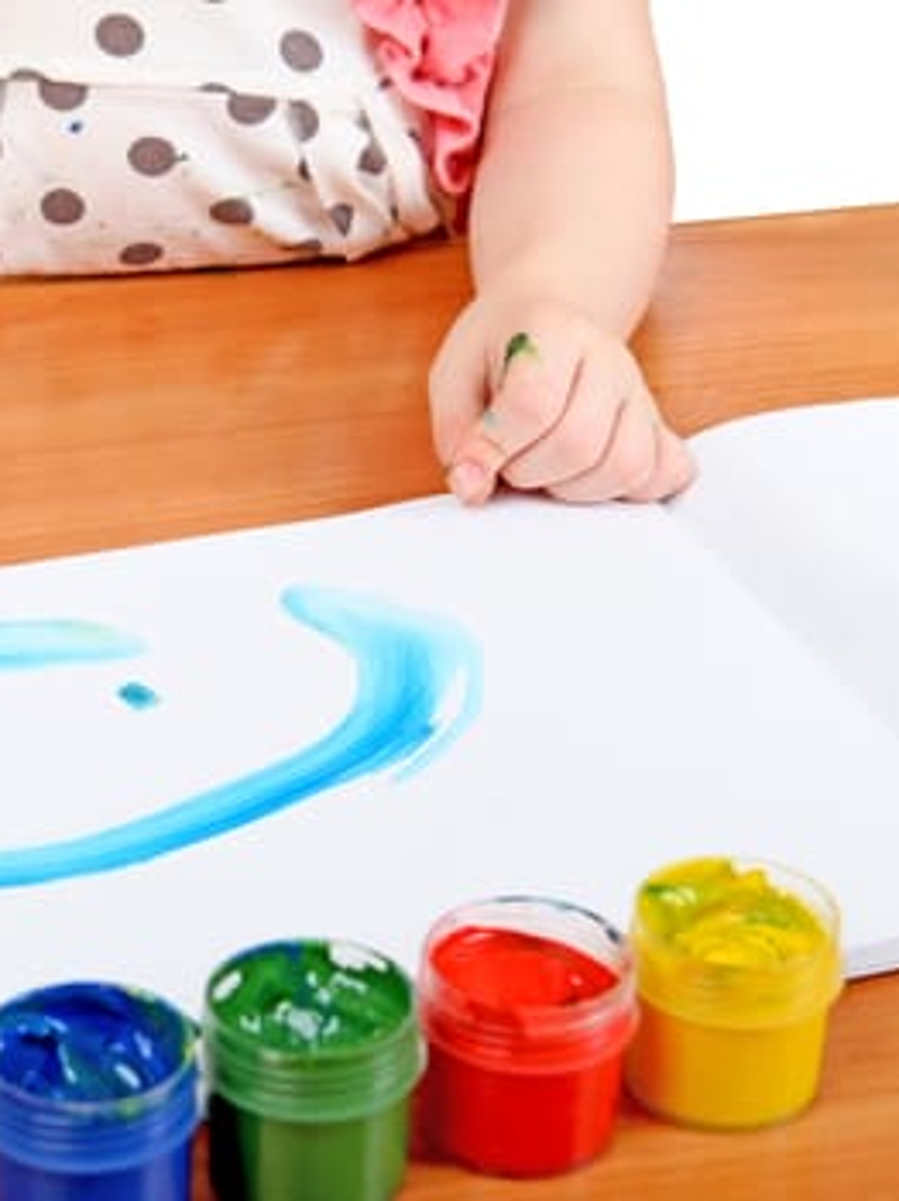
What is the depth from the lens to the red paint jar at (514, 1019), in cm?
65.7
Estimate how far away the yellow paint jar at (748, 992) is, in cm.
66.8
